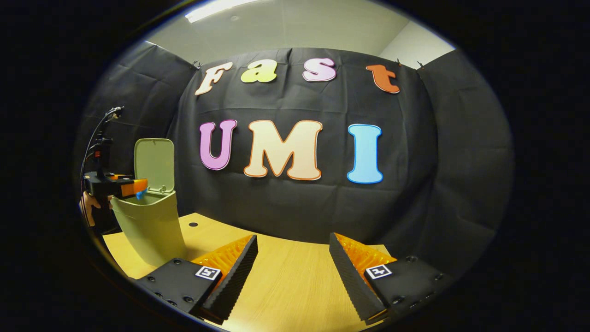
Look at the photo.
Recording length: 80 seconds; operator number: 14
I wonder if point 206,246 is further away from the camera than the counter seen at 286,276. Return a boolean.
True

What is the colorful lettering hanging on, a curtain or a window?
Curtain

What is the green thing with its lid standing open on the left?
It looks like a small trash bin with a flip-up lid.

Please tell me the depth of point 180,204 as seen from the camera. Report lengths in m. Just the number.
0.797

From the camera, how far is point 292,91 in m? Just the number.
0.628

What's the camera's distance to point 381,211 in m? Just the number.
0.559

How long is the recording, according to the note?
80 seconds

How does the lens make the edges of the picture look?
Round, with black fisheye borders

